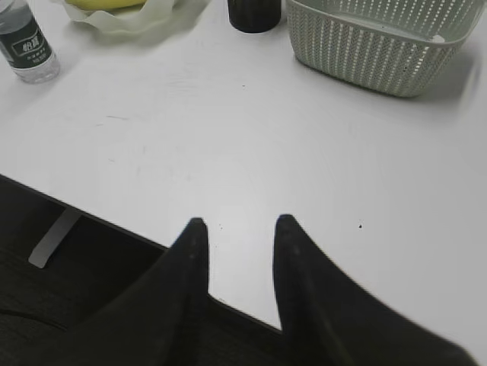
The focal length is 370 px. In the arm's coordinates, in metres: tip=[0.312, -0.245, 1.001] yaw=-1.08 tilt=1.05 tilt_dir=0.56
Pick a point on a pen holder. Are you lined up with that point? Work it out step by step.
Pen holder: at (253, 14)
Going straight down, the gripper lands at: (270, 358)
Gap right in the image ≈ 0.004 m
Gap up in the image ≈ 0.411 m
Image right, in the arm's axes = (cos(yaw), sin(yaw)) = (cos(-1.08), sin(-1.08)) = (0.471, -0.882)
Image up, in the arm's axes = (-sin(yaw), cos(yaw)) = (0.882, 0.471)
Move = gap right · image right + gap up · image up = 0.004 · (0.471, -0.882) + 0.411 · (0.882, 0.471) = (0.364, 0.190) m
Goal = tip + move = (0.312, -0.245) + (0.364, 0.190) = (0.676, -0.055) m
Distance to move = √(0.364² + 0.190²) = 0.411 m
Lined up (within 0.02 m)? 0.411 ≥ 0.02, so no
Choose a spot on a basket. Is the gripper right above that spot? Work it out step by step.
Basket: at (381, 38)
Going straight down, the gripper lands at: (270, 358)
Gap right in the image ≈ 0.132 m
Gap up in the image ≈ 0.273 m
Image right, in the arm's axes = (cos(yaw), sin(yaw)) = (cos(-1.08), sin(-1.08)) = (0.471, -0.882)
Image up, in the arm's axes = (-sin(yaw), cos(yaw)) = (0.882, 0.471)
Move = gap right · image right + gap up · image up = 0.132 · (0.471, -0.882) + 0.273 · (0.882, 0.471) = (0.303, 0.012) m
Goal = tip + move = (0.312, -0.245) + (0.303, 0.012) = (0.615, -0.233) m
Distance to move = √(0.303² + 0.012²) = 0.303 m
Lined up (within 0.02 m)? 0.303 ≥ 0.02, so no
